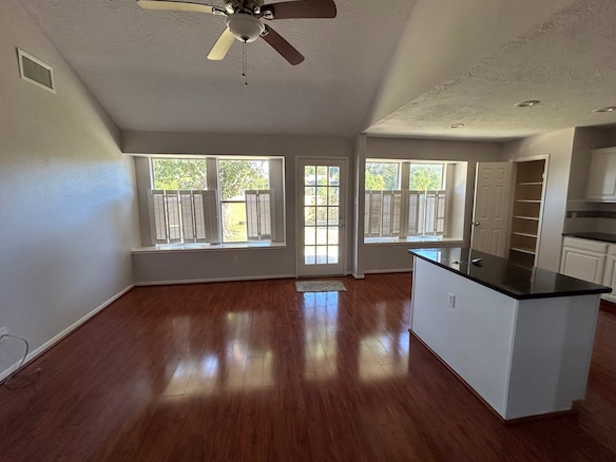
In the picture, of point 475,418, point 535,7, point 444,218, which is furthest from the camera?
point 444,218

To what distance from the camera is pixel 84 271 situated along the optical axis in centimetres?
313

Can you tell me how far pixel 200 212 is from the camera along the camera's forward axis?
4.54m

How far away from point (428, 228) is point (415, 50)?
3.38 meters

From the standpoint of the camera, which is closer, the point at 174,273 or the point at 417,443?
the point at 417,443

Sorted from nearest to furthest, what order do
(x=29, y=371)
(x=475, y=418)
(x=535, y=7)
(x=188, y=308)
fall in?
(x=535, y=7), (x=475, y=418), (x=29, y=371), (x=188, y=308)

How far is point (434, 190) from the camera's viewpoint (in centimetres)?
504

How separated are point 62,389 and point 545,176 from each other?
6166mm

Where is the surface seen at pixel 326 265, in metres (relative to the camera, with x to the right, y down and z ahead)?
(0.33, 0.59, 4.71)

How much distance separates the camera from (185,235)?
456 cm

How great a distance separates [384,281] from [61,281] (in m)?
4.11

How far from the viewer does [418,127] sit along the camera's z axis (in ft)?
12.2

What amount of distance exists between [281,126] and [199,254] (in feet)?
7.79

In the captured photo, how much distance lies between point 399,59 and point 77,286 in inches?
165

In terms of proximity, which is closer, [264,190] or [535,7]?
[535,7]

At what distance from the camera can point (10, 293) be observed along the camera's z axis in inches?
87.1

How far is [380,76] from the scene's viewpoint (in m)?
3.20

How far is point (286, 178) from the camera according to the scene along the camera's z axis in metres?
4.37

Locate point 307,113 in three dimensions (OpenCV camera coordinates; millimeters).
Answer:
(-3, -1653, 3798)

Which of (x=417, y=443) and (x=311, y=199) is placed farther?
(x=311, y=199)

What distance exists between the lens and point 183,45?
2.71 metres

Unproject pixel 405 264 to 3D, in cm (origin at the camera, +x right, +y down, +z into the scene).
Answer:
(178, 60, 491)

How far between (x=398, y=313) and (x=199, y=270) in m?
3.07
